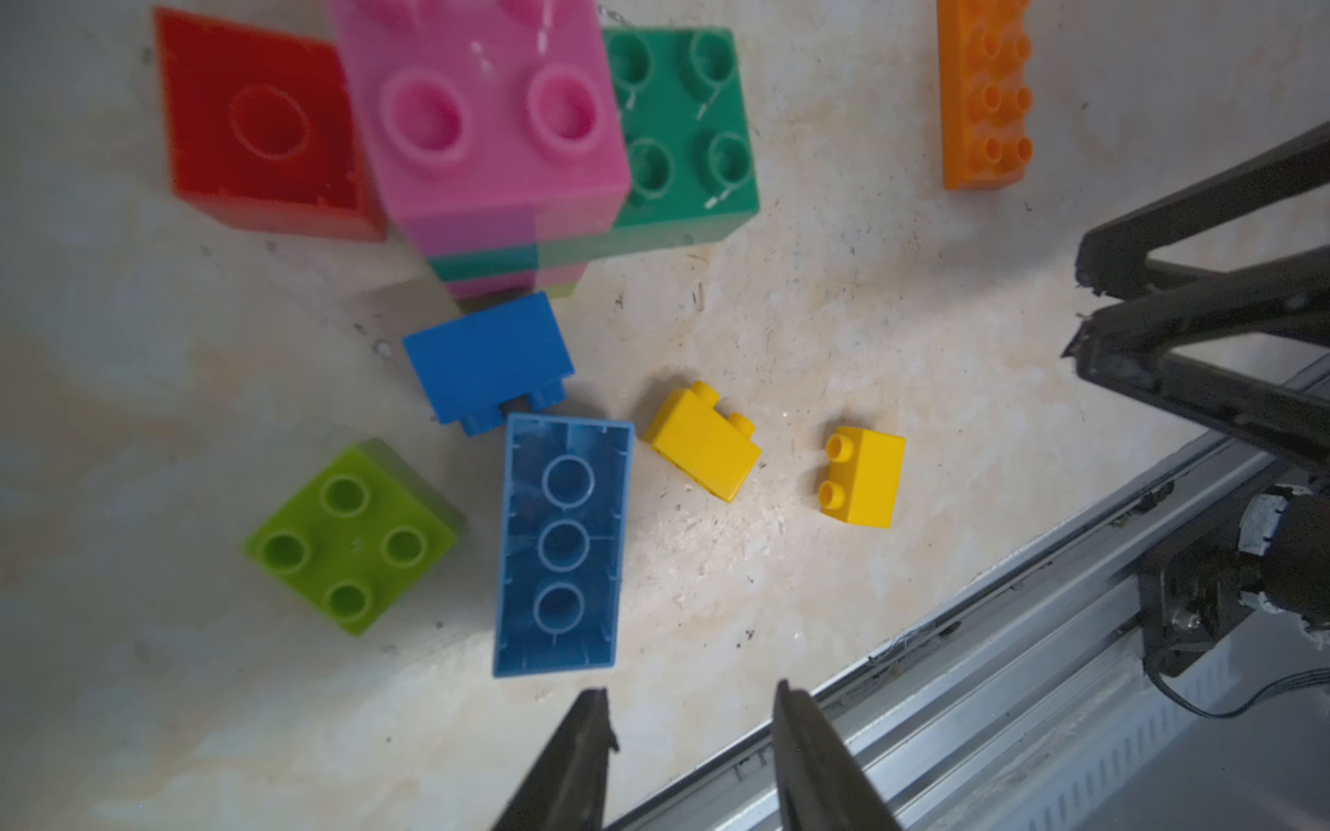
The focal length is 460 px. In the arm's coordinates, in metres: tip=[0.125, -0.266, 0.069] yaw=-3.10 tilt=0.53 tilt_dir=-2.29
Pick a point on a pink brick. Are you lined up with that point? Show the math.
Pink brick: pixel (482, 122)
Spot straight below the gripper: (614, 593)
Gap right in the picture ≈ -0.033 m
Gap up in the picture ≈ 0.090 m
Picture right, in the arm's axes = (cos(yaw), sin(yaw)) = (cos(-3.10), sin(-3.10)) = (-0.999, -0.042)
Picture up, in the arm's axes = (-sin(yaw), cos(yaw)) = (0.042, -0.999)
Move = gap right * picture right + gap up * picture up = -0.033 * (-0.999, -0.042) + 0.090 * (0.042, -0.999) = (0.037, -0.089) m
New position = tip + move = (0.125, -0.266) + (0.037, -0.089) = (0.162, -0.355) m
Distance to move = sqrt(0.037^2 + (-0.089)^2) = 0.096 m
Lined up (within 0.02 m)? 0.096 >= 0.02, so no
